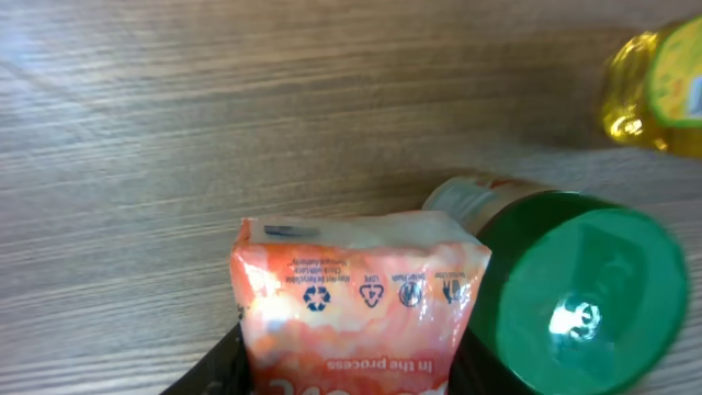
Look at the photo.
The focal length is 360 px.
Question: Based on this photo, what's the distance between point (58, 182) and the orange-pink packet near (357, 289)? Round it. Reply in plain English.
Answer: The straight-line distance between point (58, 182) and the orange-pink packet near (357, 289) is 17cm.

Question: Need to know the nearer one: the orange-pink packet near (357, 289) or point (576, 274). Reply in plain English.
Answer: Between the orange-pink packet near (357, 289) and point (576, 274), the one that comes first in depth is the orange-pink packet near (357, 289).

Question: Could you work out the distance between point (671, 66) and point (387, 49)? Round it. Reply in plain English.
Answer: From point (671, 66) to point (387, 49) it is 12cm.

